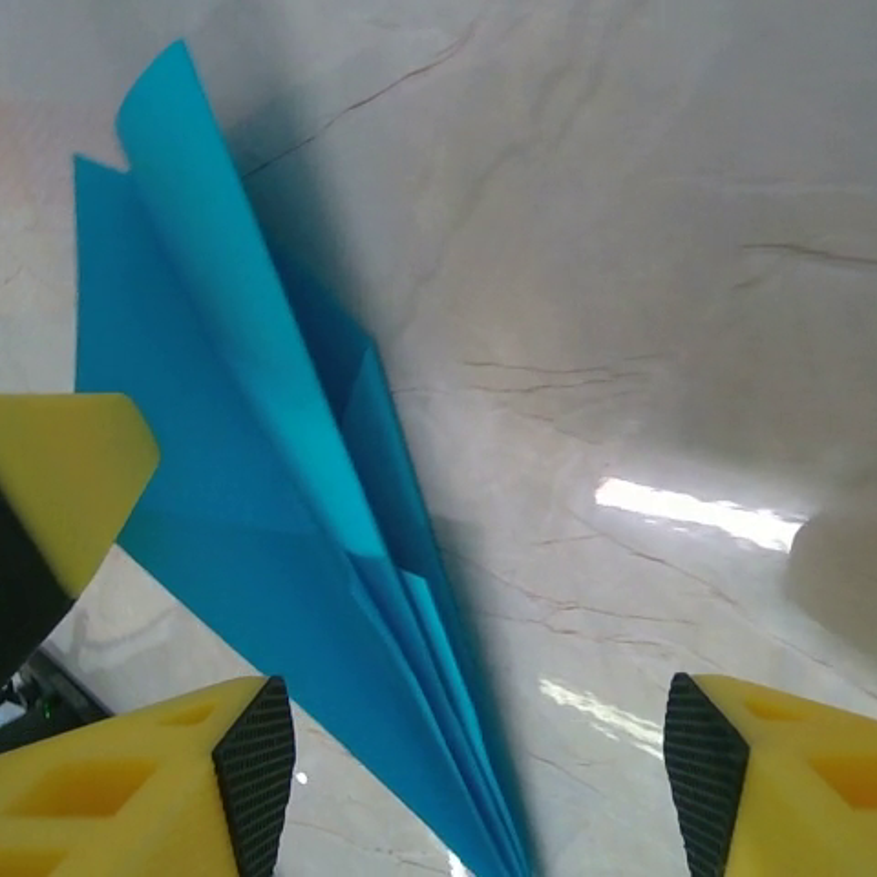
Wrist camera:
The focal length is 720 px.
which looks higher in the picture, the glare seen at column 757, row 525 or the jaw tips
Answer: The glare seen at column 757, row 525.
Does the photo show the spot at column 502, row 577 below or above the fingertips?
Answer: Above.
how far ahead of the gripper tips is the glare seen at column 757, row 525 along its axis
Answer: ~18 millimeters.
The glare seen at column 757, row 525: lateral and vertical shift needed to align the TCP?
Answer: Right: 39 millimeters, up: 17 millimeters.
